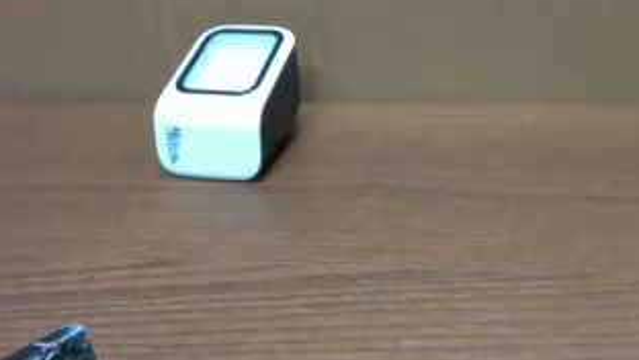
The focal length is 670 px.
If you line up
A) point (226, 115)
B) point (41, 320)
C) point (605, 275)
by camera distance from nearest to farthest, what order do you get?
1. point (605, 275)
2. point (41, 320)
3. point (226, 115)

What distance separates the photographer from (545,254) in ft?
1.343

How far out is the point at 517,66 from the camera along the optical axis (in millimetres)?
601

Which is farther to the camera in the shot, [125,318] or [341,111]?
[341,111]

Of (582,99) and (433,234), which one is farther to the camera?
(582,99)

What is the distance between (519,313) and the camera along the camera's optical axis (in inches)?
14.44

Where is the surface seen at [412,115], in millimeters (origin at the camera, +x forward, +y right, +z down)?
(611, 88, -60)

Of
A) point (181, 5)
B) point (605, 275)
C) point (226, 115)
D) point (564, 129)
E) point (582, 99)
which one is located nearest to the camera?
point (605, 275)

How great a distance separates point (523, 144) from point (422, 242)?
161 mm

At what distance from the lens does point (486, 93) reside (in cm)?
62.1

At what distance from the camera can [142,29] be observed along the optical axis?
0.673 meters

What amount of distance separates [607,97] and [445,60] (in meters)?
0.158

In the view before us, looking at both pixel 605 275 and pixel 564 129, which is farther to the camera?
pixel 564 129

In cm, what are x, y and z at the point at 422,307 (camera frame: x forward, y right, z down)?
(38.1, 6.0, 7.2)

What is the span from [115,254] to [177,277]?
0.187ft

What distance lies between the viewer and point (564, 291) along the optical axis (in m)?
0.377

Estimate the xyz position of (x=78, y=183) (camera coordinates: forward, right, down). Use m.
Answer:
(0.565, -0.188, 0.001)

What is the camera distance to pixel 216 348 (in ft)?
1.236

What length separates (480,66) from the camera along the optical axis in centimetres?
61.0

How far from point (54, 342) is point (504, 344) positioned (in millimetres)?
294

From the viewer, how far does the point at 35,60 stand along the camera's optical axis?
72.0 cm

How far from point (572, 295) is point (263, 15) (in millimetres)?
398

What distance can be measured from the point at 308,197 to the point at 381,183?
5.7cm
